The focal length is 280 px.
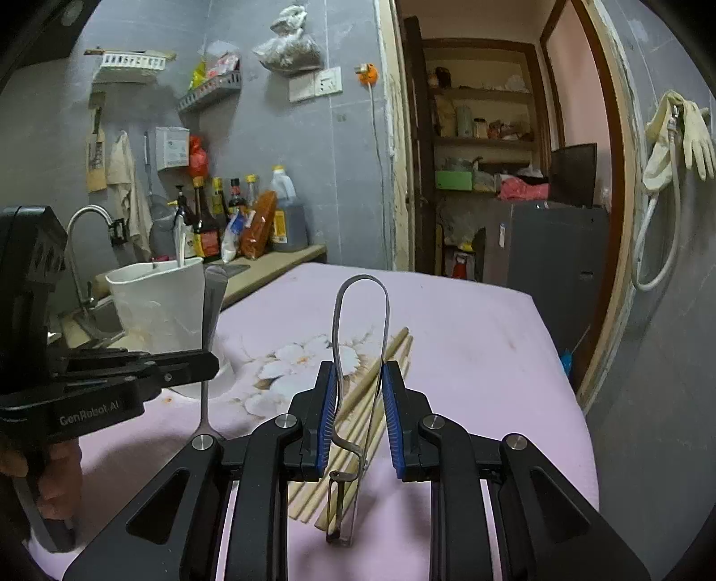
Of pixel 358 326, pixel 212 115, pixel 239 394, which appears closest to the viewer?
pixel 239 394

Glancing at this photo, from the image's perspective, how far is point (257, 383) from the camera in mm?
253

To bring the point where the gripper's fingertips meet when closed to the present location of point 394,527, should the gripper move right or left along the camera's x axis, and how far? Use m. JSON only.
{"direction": "right", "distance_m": 0.022}

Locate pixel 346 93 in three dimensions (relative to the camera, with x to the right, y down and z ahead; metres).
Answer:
(-0.025, -0.568, 0.609)

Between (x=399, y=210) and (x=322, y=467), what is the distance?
0.716 metres

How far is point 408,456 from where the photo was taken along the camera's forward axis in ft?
0.212

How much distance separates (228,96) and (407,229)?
2.650ft

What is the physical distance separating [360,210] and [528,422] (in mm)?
675

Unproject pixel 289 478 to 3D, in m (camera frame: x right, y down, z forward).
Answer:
(-0.019, 0.052, 0.065)

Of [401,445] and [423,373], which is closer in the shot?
[401,445]

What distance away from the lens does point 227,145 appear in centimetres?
80.1

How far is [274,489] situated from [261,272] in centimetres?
59.5

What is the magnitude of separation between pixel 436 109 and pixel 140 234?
191.3 centimetres

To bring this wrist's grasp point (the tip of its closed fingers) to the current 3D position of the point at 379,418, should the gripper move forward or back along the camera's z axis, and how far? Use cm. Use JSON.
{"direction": "forward", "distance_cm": 7.9}

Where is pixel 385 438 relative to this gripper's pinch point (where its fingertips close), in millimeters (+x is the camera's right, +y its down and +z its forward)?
(22, 69, 59)

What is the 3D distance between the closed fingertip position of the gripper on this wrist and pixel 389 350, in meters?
0.168

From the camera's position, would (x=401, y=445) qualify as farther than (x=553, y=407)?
No

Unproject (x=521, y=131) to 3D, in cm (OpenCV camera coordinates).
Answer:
(115.5, -115.8, 138.9)

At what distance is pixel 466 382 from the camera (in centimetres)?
23.4

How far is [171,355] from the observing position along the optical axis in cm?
13.9

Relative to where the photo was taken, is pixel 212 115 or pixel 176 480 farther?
pixel 212 115

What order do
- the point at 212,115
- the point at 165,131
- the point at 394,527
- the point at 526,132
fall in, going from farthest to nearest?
the point at 526,132
the point at 212,115
the point at 165,131
the point at 394,527

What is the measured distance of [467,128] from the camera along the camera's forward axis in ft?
4.977

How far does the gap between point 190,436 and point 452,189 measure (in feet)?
6.029

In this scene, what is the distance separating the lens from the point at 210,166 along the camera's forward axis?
85.9 cm

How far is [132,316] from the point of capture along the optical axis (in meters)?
0.213

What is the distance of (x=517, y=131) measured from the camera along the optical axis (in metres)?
1.400
